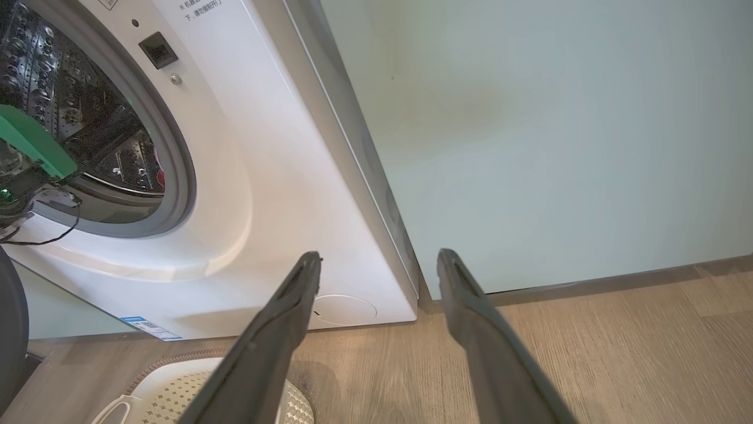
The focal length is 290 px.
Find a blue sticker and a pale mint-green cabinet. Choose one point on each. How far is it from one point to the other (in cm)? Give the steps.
Blue sticker: pixel (145, 327), depth ≈ 58.3 cm
Pale mint-green cabinet: pixel (559, 129), depth ≈ 23.3 cm
Gap in the image plane ≈ 71.0 cm
Depth gap = 58.3 − 23.3 = 35.0 cm
Total distance = √(gap in the image plane² + depth gap²) = √(71.0² + 35.0²) = 79.2 cm
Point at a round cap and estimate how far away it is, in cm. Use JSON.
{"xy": [344, 308], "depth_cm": 46.4}
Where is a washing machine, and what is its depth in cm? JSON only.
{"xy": [282, 177], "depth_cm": 27.7}
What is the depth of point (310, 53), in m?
0.208
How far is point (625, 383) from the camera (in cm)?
35.9
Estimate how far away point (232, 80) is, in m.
0.213
